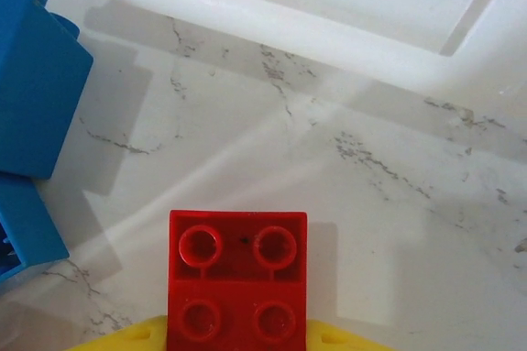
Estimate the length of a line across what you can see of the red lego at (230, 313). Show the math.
Physical size: about 3.0 cm
Edges: (169, 313), (305, 315)
Apparent size = sqrt((305 - 169)^2 + (315 - 313)^2) = 136 px
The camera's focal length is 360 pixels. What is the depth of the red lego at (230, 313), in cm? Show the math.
Depth = focal length * physical size / apparent size = 360 * 3.0 / 136 = 7.9 cm
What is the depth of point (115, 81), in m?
0.105
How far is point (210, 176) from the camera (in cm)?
10.3
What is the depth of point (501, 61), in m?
0.069
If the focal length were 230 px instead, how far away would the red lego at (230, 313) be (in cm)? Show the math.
Depth = focal length * physical size / apparent size = 230 * 3.0 / 136 = 5.1 cm
